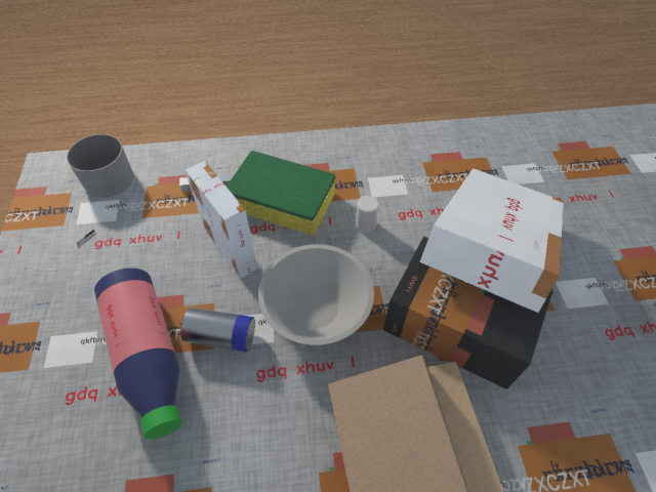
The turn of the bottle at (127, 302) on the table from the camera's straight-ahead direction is 26°.
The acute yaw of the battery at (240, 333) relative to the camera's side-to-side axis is 9°.
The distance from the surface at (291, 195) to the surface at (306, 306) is 12.8 centimeters.
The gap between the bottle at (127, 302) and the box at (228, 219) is 7.5 centimeters.
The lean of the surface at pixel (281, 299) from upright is 41°.
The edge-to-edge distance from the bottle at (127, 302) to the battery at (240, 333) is 0.9 centimeters.
